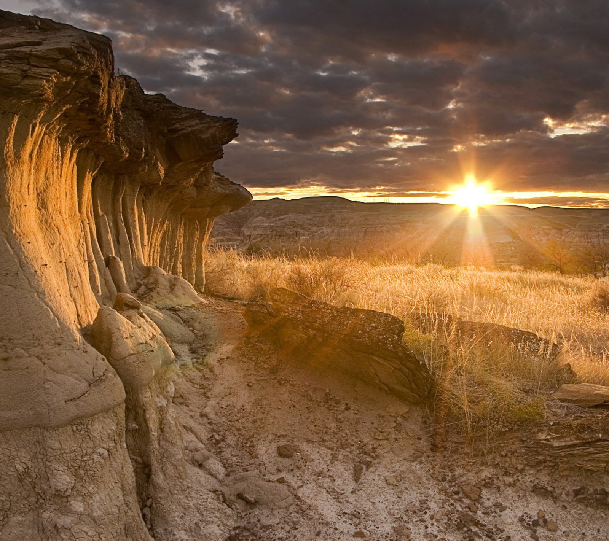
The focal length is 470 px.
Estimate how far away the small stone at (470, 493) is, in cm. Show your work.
Opposite edges: (461, 491), (481, 491)
Real size ~ 18.3 cm
Size in the image = 481 - 461 = 20 px
Depth = focal length * real size / size in the image = 470 * 18.3 / 20 = 430.1 cm
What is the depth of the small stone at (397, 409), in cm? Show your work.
Opposite edges: (385, 409), (409, 409)
Real size ~ 27.4 cm
Size in the image = 409 - 385 = 24 px
Depth = focal length * real size / size in the image = 470 * 27.4 / 24 = 536.6 cm
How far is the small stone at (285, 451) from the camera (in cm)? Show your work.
Opposite edges: (276, 451), (295, 451)
Real size ~ 18.7 cm
Size in the image = 295 - 276 = 19 px
Depth = focal length * real size / size in the image = 470 * 18.7 / 19 = 462.6 cm
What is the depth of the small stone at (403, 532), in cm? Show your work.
Opposite edges: (393, 530), (411, 530)
Real size ~ 14.7 cm
Size in the image = 411 - 393 = 18 px
Depth = focal length * real size / size in the image = 470 * 14.7 / 18 = 383.8 cm
